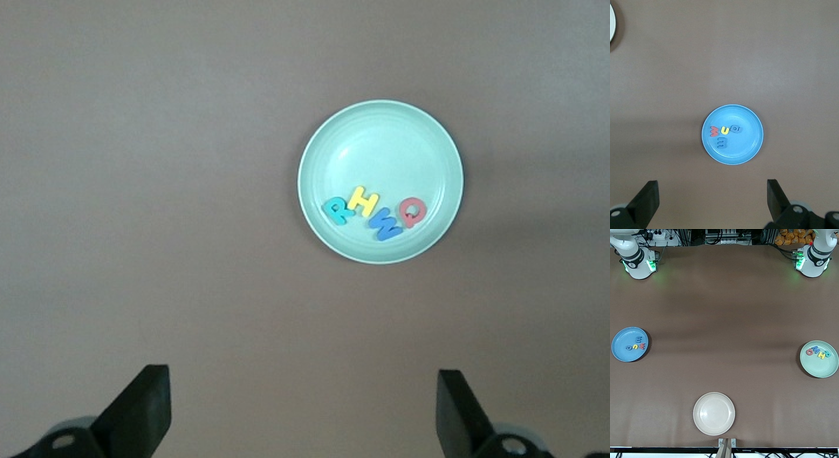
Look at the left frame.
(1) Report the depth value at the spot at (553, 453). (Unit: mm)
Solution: About 621 mm.
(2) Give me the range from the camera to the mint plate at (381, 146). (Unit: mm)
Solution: About 557 mm.
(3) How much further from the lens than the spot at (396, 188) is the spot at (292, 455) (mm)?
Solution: About 94 mm.
